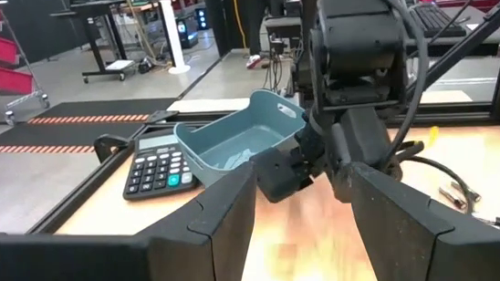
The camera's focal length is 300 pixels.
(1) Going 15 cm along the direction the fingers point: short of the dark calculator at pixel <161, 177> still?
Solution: yes
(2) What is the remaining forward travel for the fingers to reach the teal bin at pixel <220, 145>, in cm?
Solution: ~38.4 cm
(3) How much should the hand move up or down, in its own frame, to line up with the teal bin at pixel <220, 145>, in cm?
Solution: down: 16.3 cm
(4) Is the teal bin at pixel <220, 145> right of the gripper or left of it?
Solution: left
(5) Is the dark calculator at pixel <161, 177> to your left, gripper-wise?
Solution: yes
